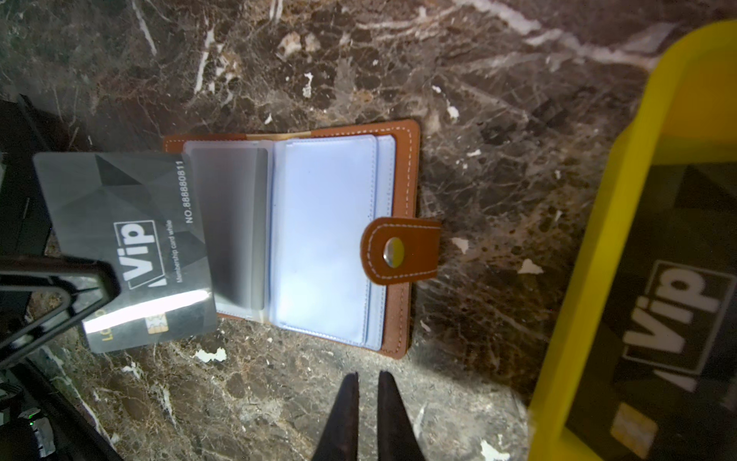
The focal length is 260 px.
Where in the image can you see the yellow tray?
(598, 239)

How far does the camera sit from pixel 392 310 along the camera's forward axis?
12.3 cm

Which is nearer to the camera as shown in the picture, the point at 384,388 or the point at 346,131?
the point at 384,388

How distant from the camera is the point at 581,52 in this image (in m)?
0.097

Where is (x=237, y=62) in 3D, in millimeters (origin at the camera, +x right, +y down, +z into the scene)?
(-80, -103, 161)

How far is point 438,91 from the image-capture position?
117 millimetres

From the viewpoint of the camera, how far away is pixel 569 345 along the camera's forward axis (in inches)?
2.68

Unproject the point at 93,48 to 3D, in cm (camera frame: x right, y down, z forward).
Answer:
(-23.3, -15.3, 22.1)

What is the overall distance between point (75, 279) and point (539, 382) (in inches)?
7.78

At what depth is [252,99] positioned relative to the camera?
0.158 meters

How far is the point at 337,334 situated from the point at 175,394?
6.43 inches

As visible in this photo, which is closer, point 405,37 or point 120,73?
point 405,37

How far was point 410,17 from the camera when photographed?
12.0cm

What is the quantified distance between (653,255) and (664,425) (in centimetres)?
4.4

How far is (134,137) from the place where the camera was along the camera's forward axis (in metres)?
0.205

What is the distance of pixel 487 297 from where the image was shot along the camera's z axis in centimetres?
11.3

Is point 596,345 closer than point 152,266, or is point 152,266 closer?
point 596,345

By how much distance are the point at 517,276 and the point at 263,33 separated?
18.4 centimetres
